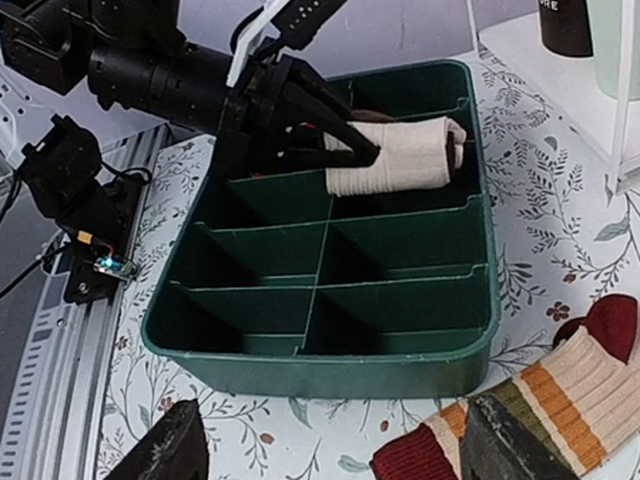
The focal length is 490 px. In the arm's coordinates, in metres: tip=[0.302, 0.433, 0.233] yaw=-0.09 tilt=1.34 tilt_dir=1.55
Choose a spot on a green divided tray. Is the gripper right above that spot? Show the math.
Green divided tray: at (300, 291)
Where the gripper would land: below the picture
Gap right in the picture ≈ -0.064 m
Gap up in the picture ≈ 0.163 m
Picture right, in the arm's axes = (cos(yaw), sin(yaw)) = (cos(-0.09), sin(-0.09)) = (0.996, -0.090)
Picture up, in the arm's axes = (-sin(yaw), cos(yaw)) = (0.090, 0.996)
Move = gap right * picture right + gap up * picture up = -0.064 * (0.996, -0.090) + 0.163 * (0.090, 0.996) = (-0.049, 0.168) m
Goal = tip + move = (0.302, 0.433) + (-0.049, 0.168) = (0.253, 0.601) m
Length of the move = sqrt((-0.049)^2 + 0.168^2) = 0.175 m
Lined up (within 0.02 m)? 0.175 >= 0.02, so no
